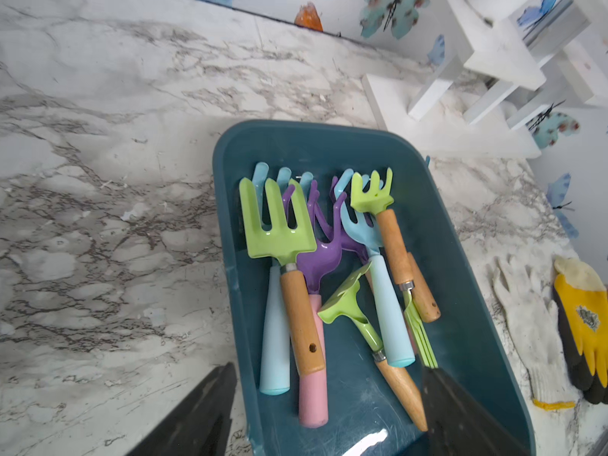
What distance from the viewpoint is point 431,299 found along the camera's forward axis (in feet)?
0.95

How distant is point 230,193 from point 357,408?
0.763 feet

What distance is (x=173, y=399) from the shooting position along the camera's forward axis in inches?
8.10

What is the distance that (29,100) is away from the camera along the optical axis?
254 millimetres

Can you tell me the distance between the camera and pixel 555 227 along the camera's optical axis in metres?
0.50

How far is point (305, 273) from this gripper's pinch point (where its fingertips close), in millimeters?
156

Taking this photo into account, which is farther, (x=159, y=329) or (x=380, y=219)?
(x=380, y=219)

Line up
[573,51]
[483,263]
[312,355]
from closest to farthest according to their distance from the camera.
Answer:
[312,355], [483,263], [573,51]

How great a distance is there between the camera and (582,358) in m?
0.36

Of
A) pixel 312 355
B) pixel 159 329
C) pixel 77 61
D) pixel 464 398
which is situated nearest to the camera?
pixel 464 398

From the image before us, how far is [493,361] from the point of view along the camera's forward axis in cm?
24.5

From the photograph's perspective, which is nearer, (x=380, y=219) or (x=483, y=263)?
(x=380, y=219)

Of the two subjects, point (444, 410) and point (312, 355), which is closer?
point (444, 410)

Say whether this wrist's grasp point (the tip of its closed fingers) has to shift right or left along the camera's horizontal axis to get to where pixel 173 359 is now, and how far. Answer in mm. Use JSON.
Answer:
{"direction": "left", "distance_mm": 114}

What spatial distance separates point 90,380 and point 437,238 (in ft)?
1.12

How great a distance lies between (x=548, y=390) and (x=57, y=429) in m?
0.53

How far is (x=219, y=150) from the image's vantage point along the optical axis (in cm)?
21.7

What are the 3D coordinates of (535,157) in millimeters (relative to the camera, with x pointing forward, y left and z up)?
(575, -566, 161)

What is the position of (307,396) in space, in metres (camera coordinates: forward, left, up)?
(0.210, -0.004, -0.131)

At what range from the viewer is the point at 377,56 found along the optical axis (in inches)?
19.43

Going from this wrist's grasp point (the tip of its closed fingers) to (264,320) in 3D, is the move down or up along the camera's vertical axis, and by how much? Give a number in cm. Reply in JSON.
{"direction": "down", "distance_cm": 2.9}

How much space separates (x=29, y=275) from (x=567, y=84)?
79.5 cm

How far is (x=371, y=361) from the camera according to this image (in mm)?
264

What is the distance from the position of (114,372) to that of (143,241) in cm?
9.7

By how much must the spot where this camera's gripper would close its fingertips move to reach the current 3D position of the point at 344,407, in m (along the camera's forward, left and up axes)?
(0.145, -0.030, -0.108)

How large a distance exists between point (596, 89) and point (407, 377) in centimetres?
57.9

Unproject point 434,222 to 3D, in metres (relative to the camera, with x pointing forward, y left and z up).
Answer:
(0.298, -0.160, 0.006)
